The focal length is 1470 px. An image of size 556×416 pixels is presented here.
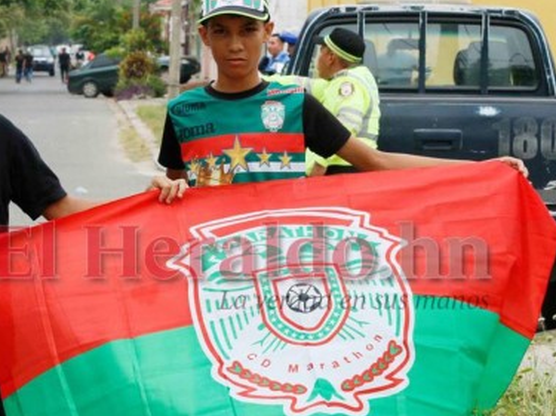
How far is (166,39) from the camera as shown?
6781 centimetres

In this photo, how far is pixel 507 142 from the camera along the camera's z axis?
9070mm

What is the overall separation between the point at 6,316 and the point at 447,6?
678cm

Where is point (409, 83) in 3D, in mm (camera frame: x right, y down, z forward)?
(926, -875, 10387)

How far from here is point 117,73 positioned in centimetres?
4718

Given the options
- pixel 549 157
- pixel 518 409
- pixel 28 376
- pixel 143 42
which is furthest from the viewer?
pixel 143 42

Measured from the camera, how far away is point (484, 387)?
448cm

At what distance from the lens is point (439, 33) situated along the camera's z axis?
10.4 meters

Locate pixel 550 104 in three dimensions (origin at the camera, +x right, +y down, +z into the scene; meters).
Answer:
(1.67, -0.64, 9.09)

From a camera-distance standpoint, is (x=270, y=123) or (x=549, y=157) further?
(x=549, y=157)

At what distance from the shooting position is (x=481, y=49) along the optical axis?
10.3 metres

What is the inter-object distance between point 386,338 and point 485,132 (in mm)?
4908

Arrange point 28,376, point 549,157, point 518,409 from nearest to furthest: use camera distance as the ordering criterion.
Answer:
1. point 28,376
2. point 518,409
3. point 549,157

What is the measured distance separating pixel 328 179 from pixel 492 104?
4.67m

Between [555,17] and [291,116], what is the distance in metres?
17.5

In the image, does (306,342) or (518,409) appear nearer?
(306,342)

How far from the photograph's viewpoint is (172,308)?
4.30 meters

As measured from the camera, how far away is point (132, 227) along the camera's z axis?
4491mm

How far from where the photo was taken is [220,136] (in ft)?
14.7

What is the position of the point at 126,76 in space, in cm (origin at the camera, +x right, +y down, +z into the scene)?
(-467, -408, 4538)

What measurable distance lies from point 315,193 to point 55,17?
62.0 meters

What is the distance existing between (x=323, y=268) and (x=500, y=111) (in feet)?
16.0

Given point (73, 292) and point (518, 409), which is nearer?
point (73, 292)
